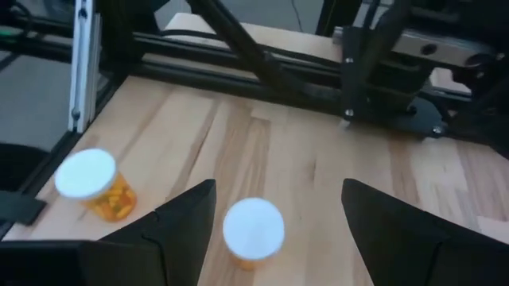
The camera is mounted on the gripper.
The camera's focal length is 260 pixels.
I'd like the distance from the camera to the white cap located at [253, 225]. Answer in m. Just the number. 0.187
Vertically, in the gripper's view, how far is the white cap located at [253, 225] from the jaws' center line? Answer in m. Just the number. Positive means down. +0.065
what's the side-to-side gap from the fingers to the white cap located at [253, 225]
Answer in m. Just the number. Positive means left. +0.012
